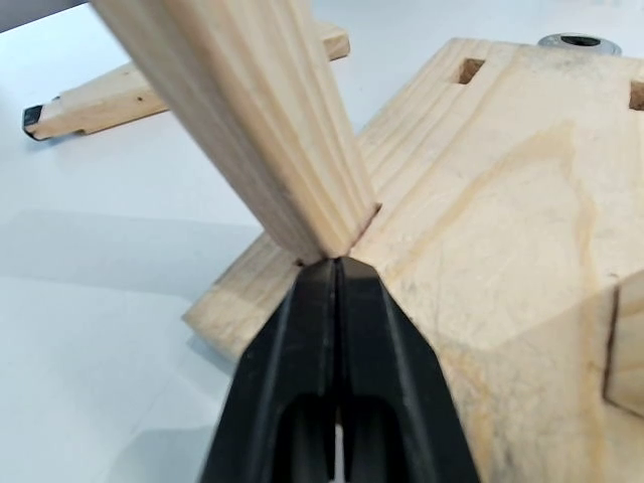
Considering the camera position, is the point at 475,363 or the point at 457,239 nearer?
the point at 475,363

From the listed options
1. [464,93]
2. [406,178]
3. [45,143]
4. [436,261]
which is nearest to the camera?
[436,261]

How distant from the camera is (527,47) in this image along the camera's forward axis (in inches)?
6.89

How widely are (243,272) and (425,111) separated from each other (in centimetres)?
11.7

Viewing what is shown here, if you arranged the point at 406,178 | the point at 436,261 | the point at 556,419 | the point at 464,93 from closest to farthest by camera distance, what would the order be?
the point at 556,419, the point at 436,261, the point at 406,178, the point at 464,93

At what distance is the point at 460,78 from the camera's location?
0.178 meters

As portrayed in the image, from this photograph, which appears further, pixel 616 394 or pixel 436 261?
pixel 436 261

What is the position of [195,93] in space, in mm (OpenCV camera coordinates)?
(-28, -35, 65)

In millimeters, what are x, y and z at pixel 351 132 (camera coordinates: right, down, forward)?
(8, -40, 97)

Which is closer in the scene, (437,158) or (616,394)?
(616,394)

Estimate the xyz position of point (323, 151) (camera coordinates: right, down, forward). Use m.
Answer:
(-0.001, -0.031, 0.087)

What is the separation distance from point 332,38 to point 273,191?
0.797 ft

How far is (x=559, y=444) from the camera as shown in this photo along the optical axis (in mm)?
67

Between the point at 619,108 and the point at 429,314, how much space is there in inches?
5.46

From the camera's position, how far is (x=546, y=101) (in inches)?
5.59

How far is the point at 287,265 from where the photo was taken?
0.109m

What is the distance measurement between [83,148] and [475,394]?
29.4 centimetres

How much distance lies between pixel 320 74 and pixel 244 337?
0.078 metres

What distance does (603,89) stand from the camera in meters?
0.144

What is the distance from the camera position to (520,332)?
0.269 feet

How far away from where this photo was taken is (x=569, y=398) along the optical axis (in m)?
0.071

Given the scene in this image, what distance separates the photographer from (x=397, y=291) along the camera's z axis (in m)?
0.095
